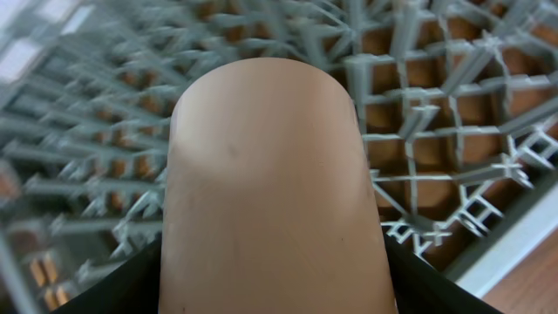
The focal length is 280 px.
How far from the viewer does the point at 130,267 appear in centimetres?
7.4

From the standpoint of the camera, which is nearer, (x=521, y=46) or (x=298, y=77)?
(x=298, y=77)

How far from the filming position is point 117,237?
325 millimetres

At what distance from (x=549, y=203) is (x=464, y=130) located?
74 mm

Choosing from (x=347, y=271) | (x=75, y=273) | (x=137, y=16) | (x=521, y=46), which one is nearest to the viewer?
(x=347, y=271)

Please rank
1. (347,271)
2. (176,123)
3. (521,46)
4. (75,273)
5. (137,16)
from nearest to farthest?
(347,271)
(176,123)
(521,46)
(75,273)
(137,16)

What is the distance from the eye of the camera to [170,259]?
74mm

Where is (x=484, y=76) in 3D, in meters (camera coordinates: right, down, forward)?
(0.169, -0.065, 0.228)

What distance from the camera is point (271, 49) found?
28.8 cm

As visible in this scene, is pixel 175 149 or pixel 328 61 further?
pixel 328 61

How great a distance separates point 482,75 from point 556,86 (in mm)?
47

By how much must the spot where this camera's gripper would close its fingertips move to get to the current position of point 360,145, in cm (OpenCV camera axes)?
(2.9, -3.8, 0.1)

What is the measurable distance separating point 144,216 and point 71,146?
152 millimetres

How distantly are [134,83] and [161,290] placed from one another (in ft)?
1.07

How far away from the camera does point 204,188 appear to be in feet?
0.24

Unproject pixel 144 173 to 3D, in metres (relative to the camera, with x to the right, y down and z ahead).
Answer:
(-0.157, 0.021, 0.335)

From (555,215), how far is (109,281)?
0.27 m

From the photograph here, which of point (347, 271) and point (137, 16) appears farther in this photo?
point (137, 16)

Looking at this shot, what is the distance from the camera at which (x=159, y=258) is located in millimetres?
87

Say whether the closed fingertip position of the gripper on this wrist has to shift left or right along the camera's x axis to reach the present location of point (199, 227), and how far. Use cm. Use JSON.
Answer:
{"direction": "left", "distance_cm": 1.9}

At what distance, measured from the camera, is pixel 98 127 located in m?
0.36

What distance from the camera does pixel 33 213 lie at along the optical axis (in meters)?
0.30

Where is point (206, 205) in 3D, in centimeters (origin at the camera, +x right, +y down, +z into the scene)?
(-1.8, 1.3, 7.2)

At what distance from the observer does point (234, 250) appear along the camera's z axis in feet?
0.22

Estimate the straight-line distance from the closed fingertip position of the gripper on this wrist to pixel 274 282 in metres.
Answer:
0.03

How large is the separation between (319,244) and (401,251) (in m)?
0.03

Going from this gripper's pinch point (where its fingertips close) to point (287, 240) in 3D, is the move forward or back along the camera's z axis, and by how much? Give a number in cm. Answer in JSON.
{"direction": "back", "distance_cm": 2.8}
